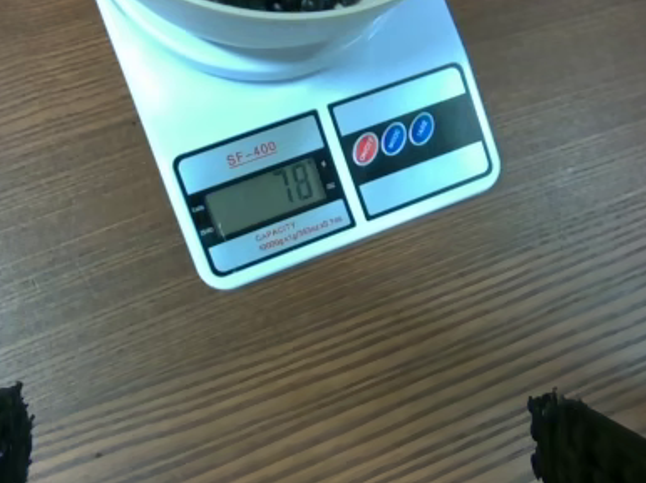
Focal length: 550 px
At full length, the display at (283, 189) measures close to 5.0 cm.
When the display at (283, 189) and the white bowl are compared by camera distance, the farther is the display.
The display at (283, 189) measures 2.0 cm across.
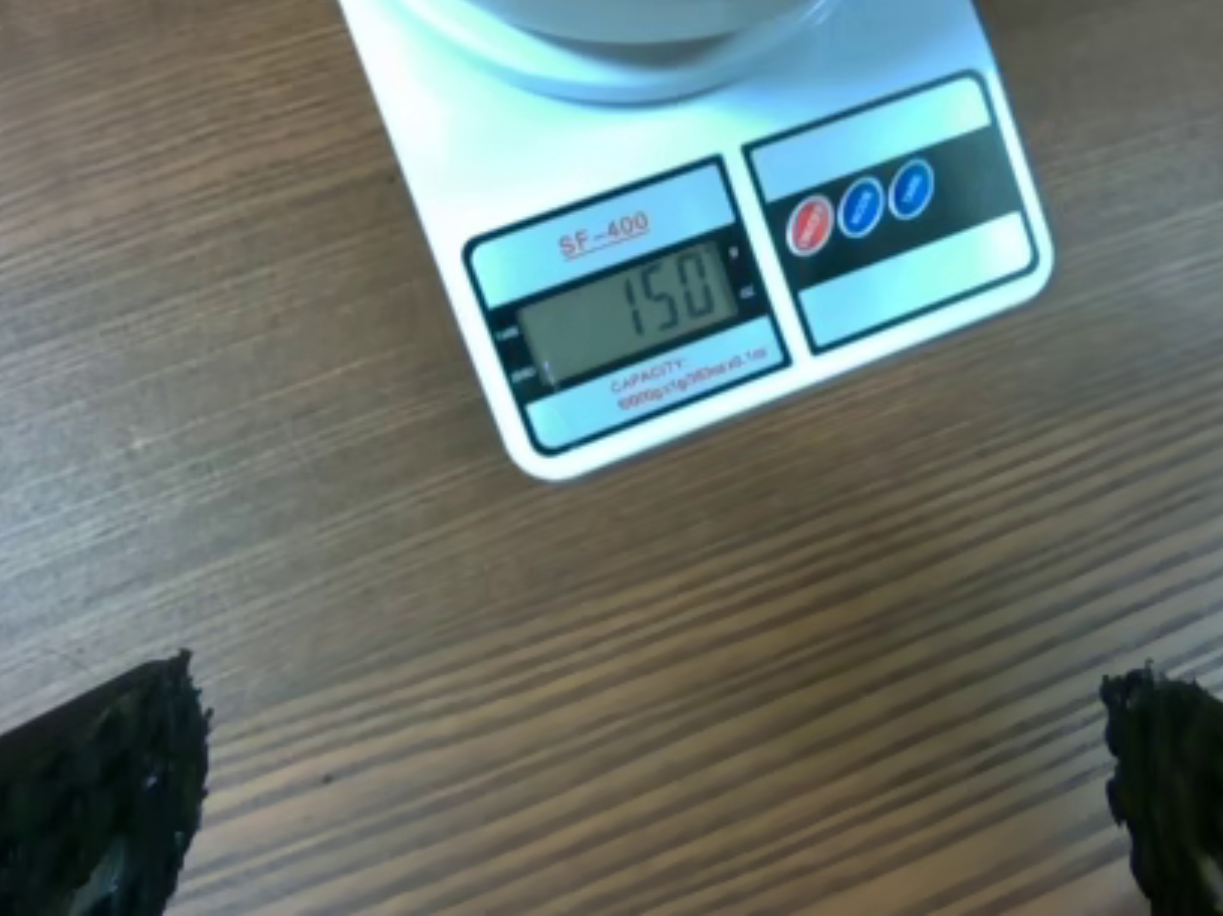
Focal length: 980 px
When the scale and the bowl are compared by camera distance, the farther is the scale.
